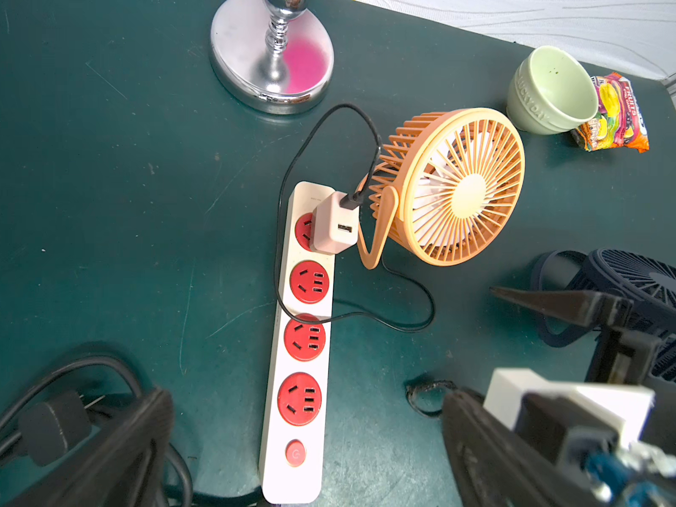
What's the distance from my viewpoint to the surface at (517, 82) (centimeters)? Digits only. 40.0
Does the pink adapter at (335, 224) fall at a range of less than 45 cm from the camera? yes
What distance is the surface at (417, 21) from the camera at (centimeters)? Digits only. 42.6
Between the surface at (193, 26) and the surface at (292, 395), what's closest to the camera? surface at (292, 395)
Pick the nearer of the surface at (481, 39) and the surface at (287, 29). surface at (287, 29)
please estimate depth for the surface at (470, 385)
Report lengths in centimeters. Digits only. 31.8
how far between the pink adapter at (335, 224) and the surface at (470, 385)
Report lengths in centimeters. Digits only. 22.6
